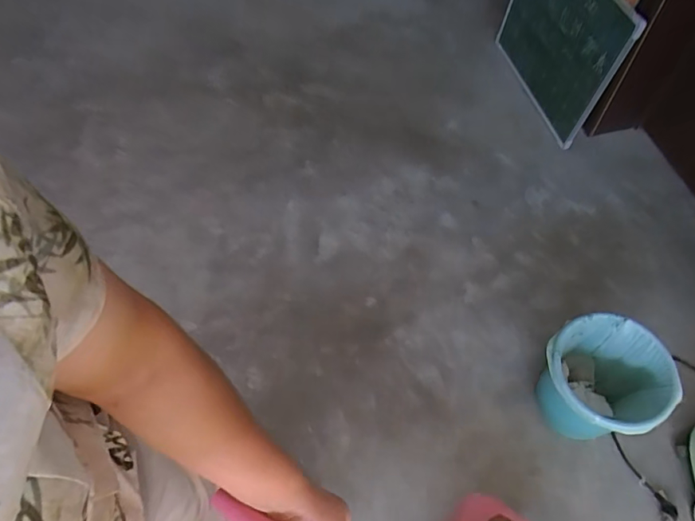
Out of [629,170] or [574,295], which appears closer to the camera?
[574,295]

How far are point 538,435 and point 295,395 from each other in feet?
2.196

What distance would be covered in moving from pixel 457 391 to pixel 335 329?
396mm

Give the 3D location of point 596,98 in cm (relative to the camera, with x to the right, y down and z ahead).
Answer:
(84.0, -54.7, 148.6)

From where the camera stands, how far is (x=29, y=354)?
7.20 inches

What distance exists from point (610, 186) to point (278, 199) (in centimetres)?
123.6

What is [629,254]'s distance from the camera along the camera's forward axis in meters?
1.438

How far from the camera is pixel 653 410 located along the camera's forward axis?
95.9 centimetres

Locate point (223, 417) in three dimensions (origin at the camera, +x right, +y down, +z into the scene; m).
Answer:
(-0.106, 0.135, 0.404)

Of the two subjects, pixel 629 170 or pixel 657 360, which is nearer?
pixel 657 360

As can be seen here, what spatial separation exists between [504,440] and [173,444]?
1013 millimetres

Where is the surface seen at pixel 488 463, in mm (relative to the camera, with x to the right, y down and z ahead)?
(370, 529, 1170)

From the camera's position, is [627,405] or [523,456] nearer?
[627,405]

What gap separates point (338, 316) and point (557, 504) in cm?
76.7

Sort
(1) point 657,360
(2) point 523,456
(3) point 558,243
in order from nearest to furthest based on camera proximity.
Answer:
(1) point 657,360 < (2) point 523,456 < (3) point 558,243

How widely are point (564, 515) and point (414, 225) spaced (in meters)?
0.960

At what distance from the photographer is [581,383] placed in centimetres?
110.1

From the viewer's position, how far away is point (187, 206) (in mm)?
1649

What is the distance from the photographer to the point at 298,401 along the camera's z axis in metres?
1.310

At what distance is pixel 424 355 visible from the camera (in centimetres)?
132.7

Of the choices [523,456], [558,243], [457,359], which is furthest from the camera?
[558,243]

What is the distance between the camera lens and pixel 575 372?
1169 mm

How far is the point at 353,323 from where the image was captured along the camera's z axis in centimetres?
139.4
